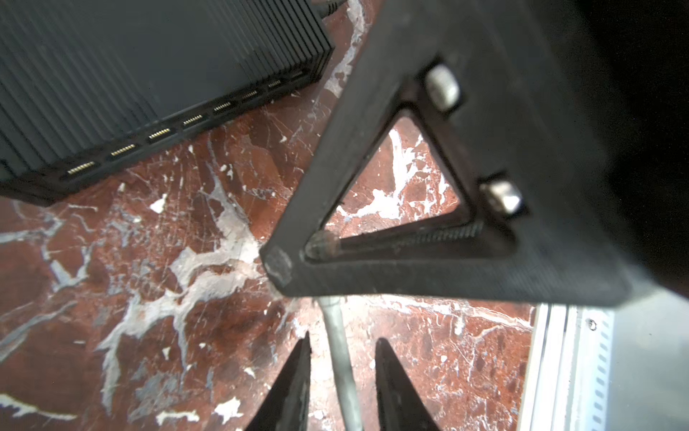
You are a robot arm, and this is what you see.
- What is the forward (approach-axis) distance from the jaw tips to the switch at (149,74) (cm)?
- The switch at (149,74) is 4.3 centimeters ahead.
- The switch at (149,74): lateral and vertical shift needed to align the TCP (cm)?
- 7.2 centimeters to the left and 9.1 centimeters up, roughly.
